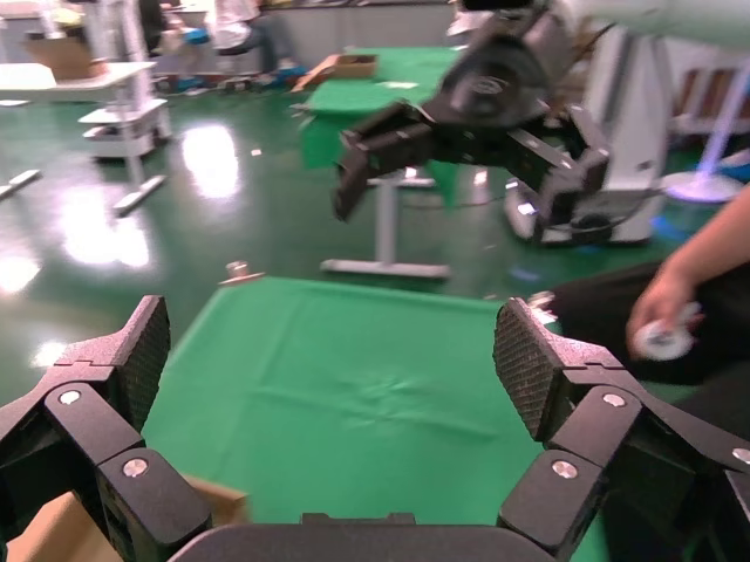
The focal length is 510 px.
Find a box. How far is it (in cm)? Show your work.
Pixel: (60, 53)
Opposite edges: (64, 37), (66, 79)
Span in the image = √((66 - 64)² + (79 - 37)²) = 42 px
Real span ≈ 22.2 cm
Distance from the camera = focal length · real span / span in the image = 510 · 22.2 / 42 = 269.6 cm
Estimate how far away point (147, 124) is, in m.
3.84
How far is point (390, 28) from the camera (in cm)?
498.5
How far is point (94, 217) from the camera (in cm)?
296.1
